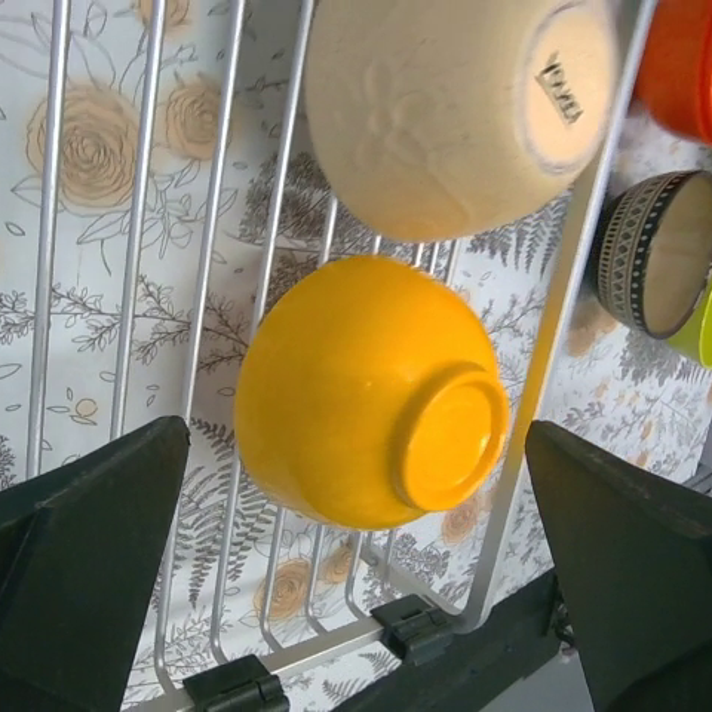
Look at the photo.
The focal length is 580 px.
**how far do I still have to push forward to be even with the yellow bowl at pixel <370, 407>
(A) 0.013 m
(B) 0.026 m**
(B) 0.026 m

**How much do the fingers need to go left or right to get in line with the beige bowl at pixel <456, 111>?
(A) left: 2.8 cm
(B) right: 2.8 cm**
(B) right: 2.8 cm

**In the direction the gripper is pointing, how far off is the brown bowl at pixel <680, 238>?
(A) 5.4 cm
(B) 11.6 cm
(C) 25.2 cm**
(C) 25.2 cm

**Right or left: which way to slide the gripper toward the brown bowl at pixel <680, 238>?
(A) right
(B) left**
(A) right

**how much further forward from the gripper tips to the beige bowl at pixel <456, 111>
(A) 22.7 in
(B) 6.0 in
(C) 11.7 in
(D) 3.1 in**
(D) 3.1 in

